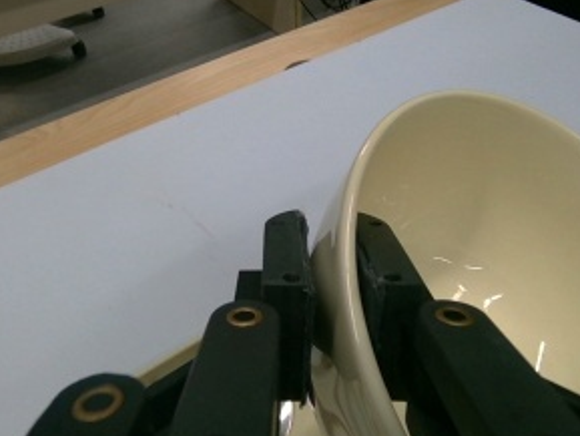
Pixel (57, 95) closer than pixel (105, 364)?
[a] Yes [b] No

[b] No

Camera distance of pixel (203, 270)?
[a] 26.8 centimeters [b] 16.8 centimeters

[a] 26.8 centimeters

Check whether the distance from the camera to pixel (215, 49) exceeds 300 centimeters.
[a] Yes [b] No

[b] No

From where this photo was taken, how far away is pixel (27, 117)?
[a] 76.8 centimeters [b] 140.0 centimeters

[b] 140.0 centimeters

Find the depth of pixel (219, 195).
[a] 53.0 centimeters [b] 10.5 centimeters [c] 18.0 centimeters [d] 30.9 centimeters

[d] 30.9 centimeters

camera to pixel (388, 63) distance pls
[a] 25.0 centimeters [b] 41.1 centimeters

[b] 41.1 centimeters

